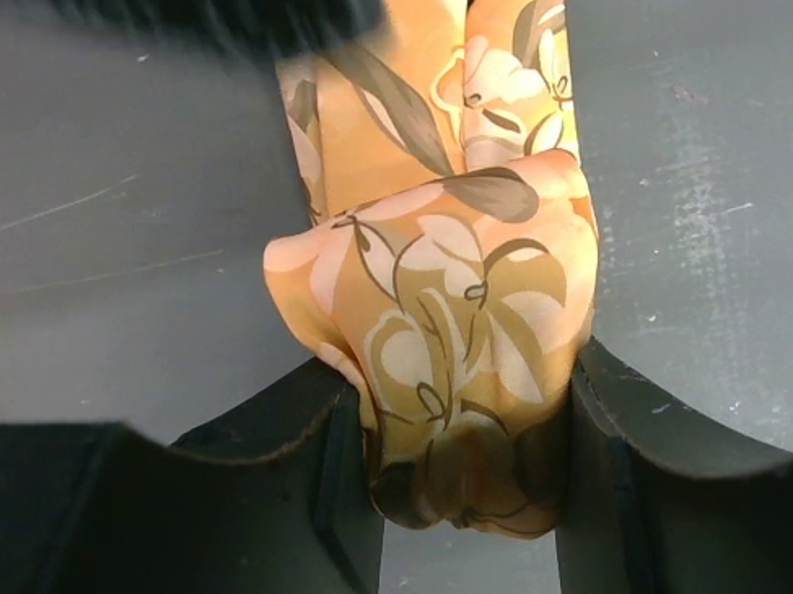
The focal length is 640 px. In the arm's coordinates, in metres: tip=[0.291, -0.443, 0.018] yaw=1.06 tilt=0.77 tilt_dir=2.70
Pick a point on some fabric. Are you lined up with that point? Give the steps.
Fabric: pixel (437, 282)
Spot straight below the gripper: (470, 317)
Error right in the image ~ -0.001 m
Error up in the image ~ 0.018 m
Image right, in the arm's axes = (cos(yaw), sin(yaw)) = (cos(1.06), sin(1.06)) = (0.489, 0.872)
Image up, in the arm's axes = (-sin(yaw), cos(yaw)) = (-0.872, 0.489)
Move = error right * image right + error up * image up = -0.001 * (0.489, 0.872) + 0.018 * (-0.872, 0.489) = (-0.016, 0.008) m
Goal = tip + move = (0.291, -0.443) + (-0.016, 0.008) = (0.275, -0.435) m
Distance to move = sqrt((-0.016)**2 + 0.008**2) = 0.018 m
Lined up (within 0.02 m)? 0.018 < 0.02, so yes
